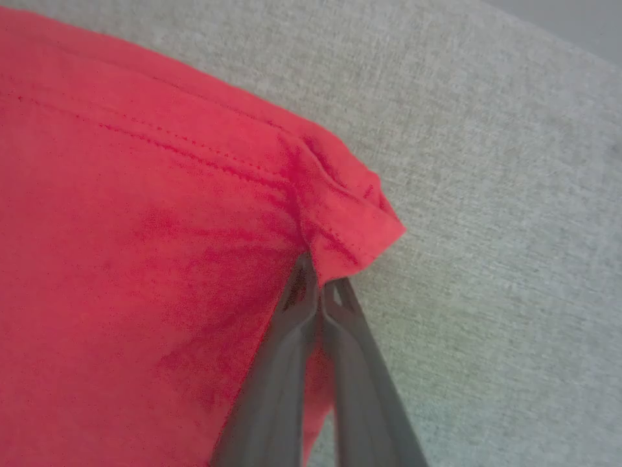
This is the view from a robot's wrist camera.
Q: Estimate the distance from the camera to pixel (86, 376). [inches] Format: JSON
A: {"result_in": 3.7}
Q: What depth does the camera see pixel (583, 438) at in inches? Format: JSON
A: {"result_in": 4.2}
Q: Report the point-to-point distance between pixel (129, 201) and pixel (55, 388). [inches] Format: JSON
A: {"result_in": 2.4}
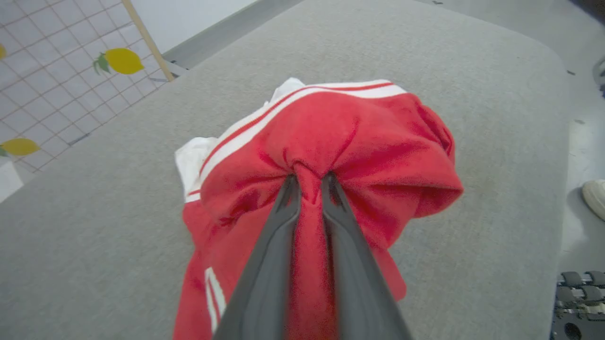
Q: Estimate the distance from the camera to pixel (46, 59). [inches] Format: JSON
A: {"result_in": 20.2}
Q: What depth does the camera see pixel (511, 228) at in inches? Format: JSON
A: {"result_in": 7.6}
Q: Report the point-to-point distance between pixel (50, 75) and pixel (118, 325). [inches] Format: JSON
A: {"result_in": 28.0}
